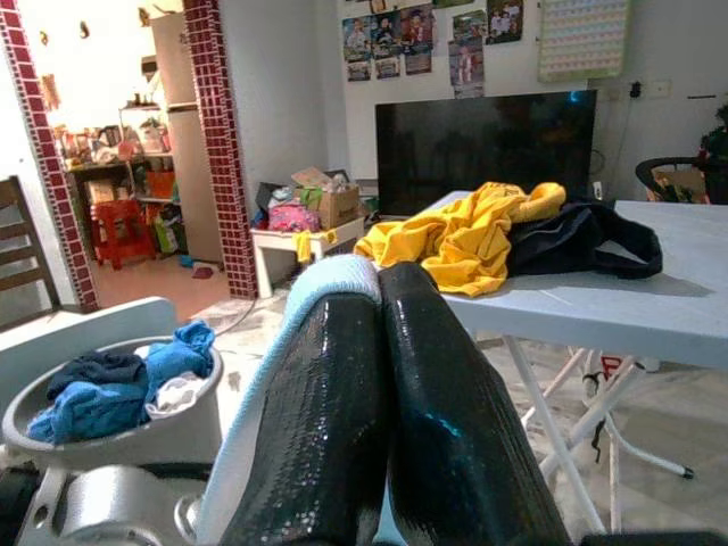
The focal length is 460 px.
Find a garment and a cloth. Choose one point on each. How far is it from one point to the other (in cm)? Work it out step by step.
Garment: at (99, 369), depth: about 75.0 cm
Cloth: at (178, 393), depth: about 75.5 cm
Gap in the image plane: about 13.3 cm
Depth gap = 75.5 - 75.0 = 0.5 cm
Total distance = sqrt(gap in the image plane^2 + depth gap^2) = sqrt(13.3^2 + 0.5^2) = 13.3 cm
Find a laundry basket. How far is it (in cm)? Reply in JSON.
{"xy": [145, 446], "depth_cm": 72.3}
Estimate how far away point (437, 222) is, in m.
0.809
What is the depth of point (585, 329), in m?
0.589
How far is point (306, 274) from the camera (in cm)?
8.5
